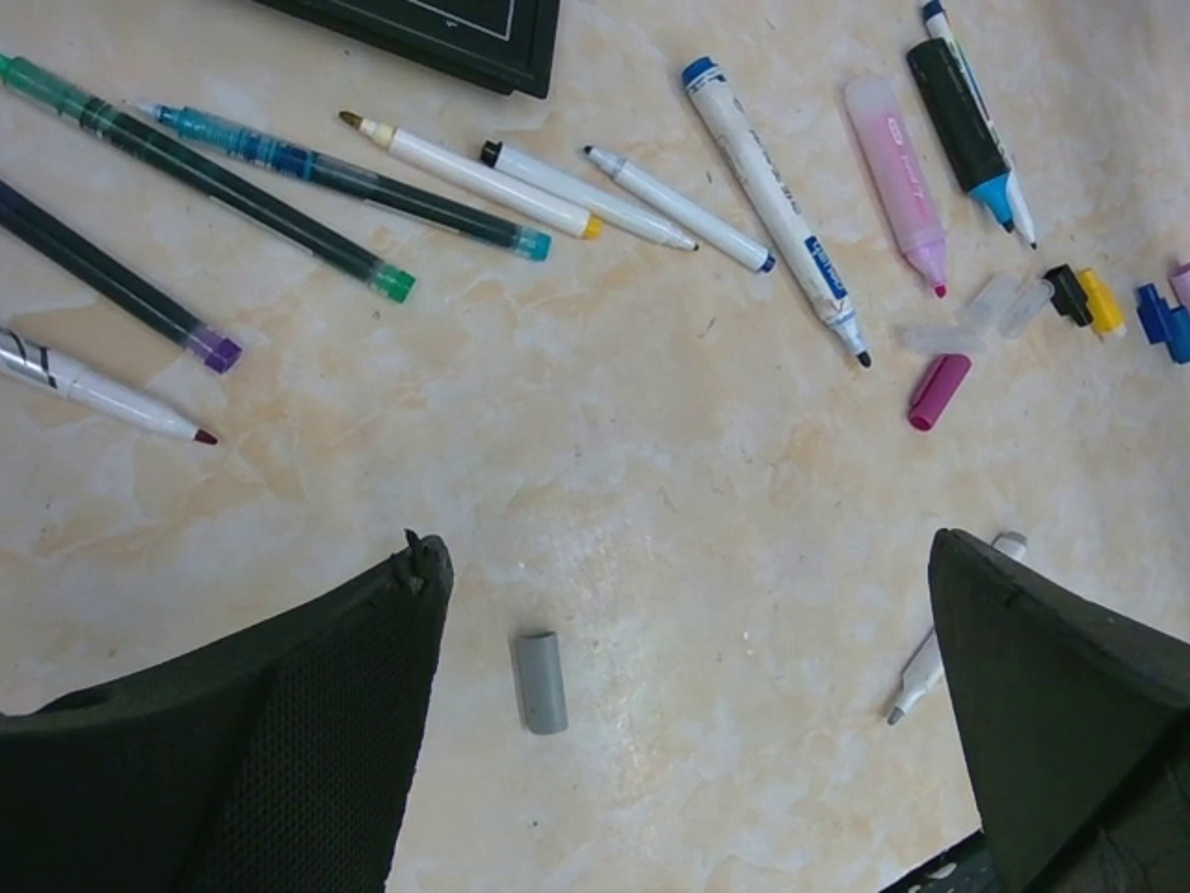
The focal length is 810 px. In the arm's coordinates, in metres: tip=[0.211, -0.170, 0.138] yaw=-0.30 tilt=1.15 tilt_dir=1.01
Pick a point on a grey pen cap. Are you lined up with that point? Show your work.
Grey pen cap: pixel (536, 655)
Spot straight below the gripper: (499, 580)
Gap right in the image ~ 0.011 m
Gap up in the image ~ -0.023 m
Image right, in the arm's axes = (cos(yaw), sin(yaw)) = (cos(-0.30), sin(-0.30)) = (0.955, -0.296)
Image up, in the arm's axes = (-sin(yaw), cos(yaw)) = (0.296, 0.955)
Move = gap right * image right + gap up * image up = 0.011 * (0.955, -0.296) + (-0.023) * (0.296, 0.955) = (0.004, -0.025) m
New position = tip + move = (0.211, -0.170) + (0.004, -0.025) = (0.215, -0.195) m
Length of the move = sqrt(0.004**2 + (-0.025)**2) = 0.025 m
Lined up (within 0.02 m)? 0.025 >= 0.02, so no
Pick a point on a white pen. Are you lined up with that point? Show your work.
White pen: pixel (521, 196)
Spot straight below the gripper: (499, 580)
Gap right in the image ~ -0.003 m
Gap up in the image ~ 0.128 m
Image right, in the arm's axes = (cos(yaw), sin(yaw)) = (cos(-0.30), sin(-0.30)) = (0.955, -0.296)
Image up, in the arm's axes = (-sin(yaw), cos(yaw)) = (0.296, 0.955)
Move = gap right * image right + gap up * image up = -0.003 * (0.955, -0.296) + 0.128 * (0.296, 0.955) = (0.035, 0.123) m
New position = tip + move = (0.211, -0.170) + (0.035, 0.123) = (0.246, -0.047) m
Length of the move = sqrt(0.035**2 + 0.123**2) = 0.128 m
Lined up (within 0.02 m)? 0.128 >= 0.02, so no
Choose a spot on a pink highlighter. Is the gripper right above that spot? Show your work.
Pink highlighter: pixel (871, 97)
Spot straight below the gripper: (499, 580)
Gap right in the image ~ 0.152 m
Gap up in the image ~ 0.218 m
Image right, in the arm's axes = (cos(yaw), sin(yaw)) = (cos(-0.30), sin(-0.30)) = (0.955, -0.296)
Image up, in the arm's axes = (-sin(yaw), cos(yaw)) = (0.296, 0.955)
Move = gap right * image right + gap up * image up = 0.152 * (0.955, -0.296) + 0.218 * (0.296, 0.955) = (0.210, 0.163) m
New position = tip + move = (0.211, -0.170) + (0.210, 0.163) = (0.421, -0.007) m
Length of the move = sqrt(0.210**2 + 0.163**2) = 0.266 m
Lined up (within 0.02 m)? 0.266 >= 0.02, so no
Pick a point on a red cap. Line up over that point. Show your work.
Red cap: pixel (947, 371)
Spot straight below the gripper: (499, 580)
Gap right in the image ~ 0.195 m
Gap up in the image ~ 0.098 m
Image right, in the arm's axes = (cos(yaw), sin(yaw)) = (cos(-0.30), sin(-0.30)) = (0.955, -0.296)
Image up, in the arm's axes = (-sin(yaw), cos(yaw)) = (0.296, 0.955)
Move = gap right * image right + gap up * image up = 0.195 * (0.955, -0.296) + 0.098 * (0.296, 0.955) = (0.215, 0.036) m
New position = tip + move = (0.211, -0.170) + (0.215, 0.036) = (0.426, -0.134) m
Length of the move = sqrt(0.215**2 + 0.036**2) = 0.218 m
Lined up before moving (within 0.02 m)? 0.218 >= 0.02, so no
